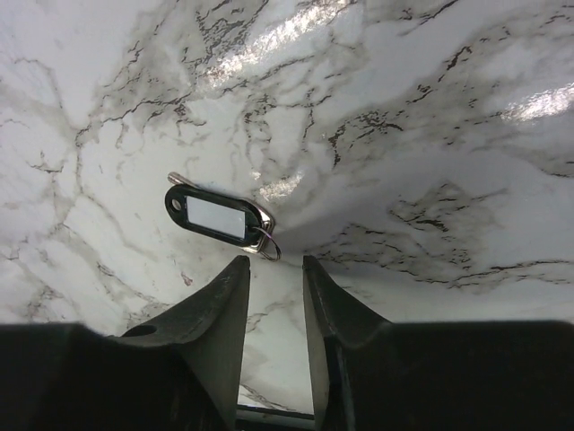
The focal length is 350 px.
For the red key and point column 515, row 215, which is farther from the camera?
Can't see any red key
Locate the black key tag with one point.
column 218, row 215
